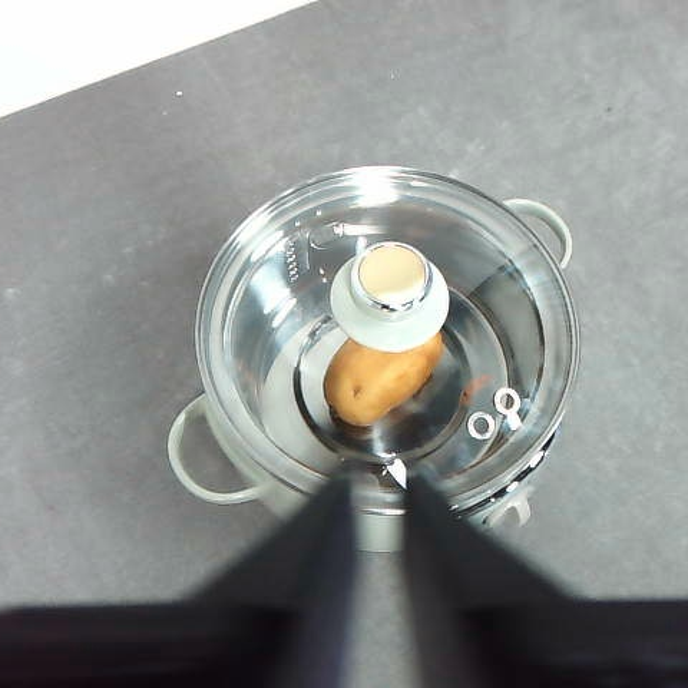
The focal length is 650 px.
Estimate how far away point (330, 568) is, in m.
0.098
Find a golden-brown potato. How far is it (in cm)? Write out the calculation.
Pixel: (374, 383)
Endpoints: (323, 385), (429, 378)
Size in the image = sqrt((429 - 323)**2 + (385 - 378)**2) = 106 px
True size ~ 7.2 cm
Distance = focal length * true size / size in the image = 650 * 7.2 / 106 = 44.2 cm
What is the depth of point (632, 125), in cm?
66.2
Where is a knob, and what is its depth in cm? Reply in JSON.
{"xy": [392, 287], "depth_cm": 35.5}
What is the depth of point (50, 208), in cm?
61.0
